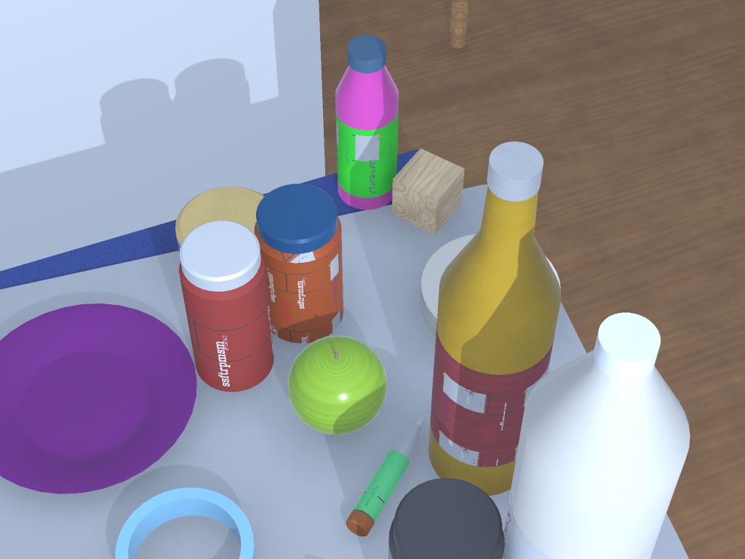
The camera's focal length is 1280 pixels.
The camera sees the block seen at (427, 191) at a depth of 1049 millimeters.
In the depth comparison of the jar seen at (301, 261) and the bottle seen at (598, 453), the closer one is the bottle.
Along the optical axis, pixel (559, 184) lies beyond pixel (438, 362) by 1219 millimeters.
